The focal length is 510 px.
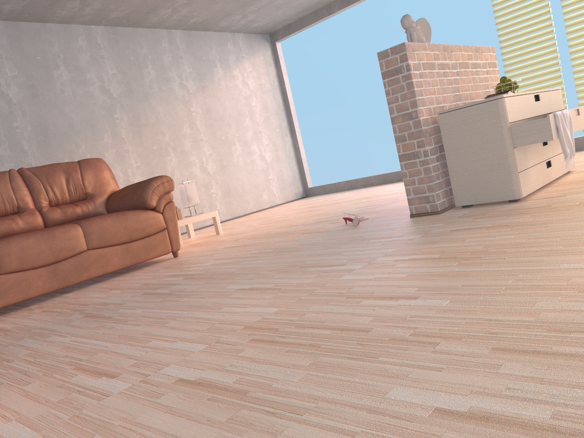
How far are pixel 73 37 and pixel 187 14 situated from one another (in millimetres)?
1296

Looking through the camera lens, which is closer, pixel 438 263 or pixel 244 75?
pixel 438 263

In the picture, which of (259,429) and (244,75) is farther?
(244,75)

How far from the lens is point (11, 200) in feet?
12.4

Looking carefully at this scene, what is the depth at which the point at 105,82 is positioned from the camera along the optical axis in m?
5.54

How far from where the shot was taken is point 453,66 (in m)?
3.45

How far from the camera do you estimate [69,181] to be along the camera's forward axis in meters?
4.13

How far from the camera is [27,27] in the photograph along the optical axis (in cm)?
501

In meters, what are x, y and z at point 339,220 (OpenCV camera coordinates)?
(0.37, 0.02, 3.92)

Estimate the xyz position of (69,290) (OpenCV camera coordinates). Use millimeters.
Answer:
(-1559, 497, 3540)

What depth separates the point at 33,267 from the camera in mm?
3200

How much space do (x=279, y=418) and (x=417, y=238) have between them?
1.66 meters

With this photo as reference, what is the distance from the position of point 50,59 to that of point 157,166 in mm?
1552

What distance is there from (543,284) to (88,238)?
293cm

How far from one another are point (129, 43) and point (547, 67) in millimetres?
4535

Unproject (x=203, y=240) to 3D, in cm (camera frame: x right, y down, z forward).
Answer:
(-84, 20, 482)

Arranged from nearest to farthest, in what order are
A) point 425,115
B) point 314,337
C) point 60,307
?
point 314,337
point 60,307
point 425,115

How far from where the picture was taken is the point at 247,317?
178 cm

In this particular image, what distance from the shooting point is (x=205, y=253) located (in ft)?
12.6

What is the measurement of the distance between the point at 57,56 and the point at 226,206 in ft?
8.46

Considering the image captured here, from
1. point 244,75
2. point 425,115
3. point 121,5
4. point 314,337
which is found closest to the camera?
point 314,337

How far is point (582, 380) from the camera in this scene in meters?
0.89

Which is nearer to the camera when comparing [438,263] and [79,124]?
[438,263]
